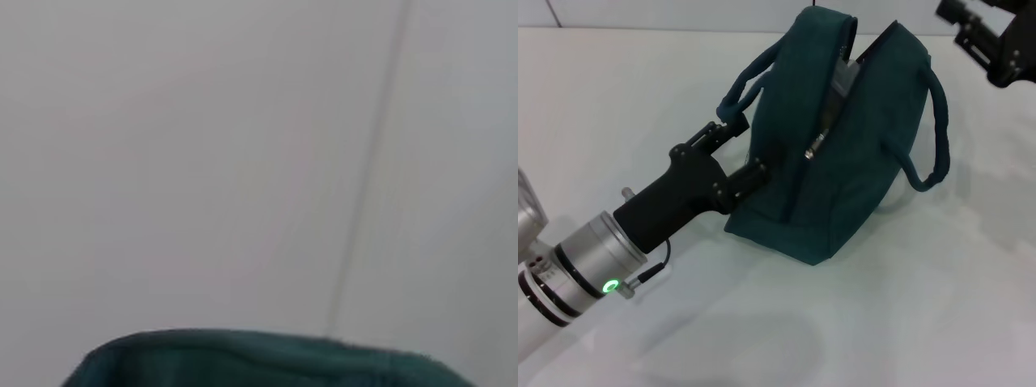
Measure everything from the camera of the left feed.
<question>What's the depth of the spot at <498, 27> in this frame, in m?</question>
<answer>0.805m</answer>
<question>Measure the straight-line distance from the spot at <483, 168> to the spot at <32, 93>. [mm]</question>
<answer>432mm</answer>
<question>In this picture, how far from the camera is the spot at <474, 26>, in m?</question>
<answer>0.778m</answer>
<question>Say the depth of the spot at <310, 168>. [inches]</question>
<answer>25.4in</answer>
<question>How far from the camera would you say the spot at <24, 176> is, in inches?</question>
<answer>18.8in</answer>
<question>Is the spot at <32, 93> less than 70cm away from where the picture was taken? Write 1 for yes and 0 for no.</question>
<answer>1</answer>
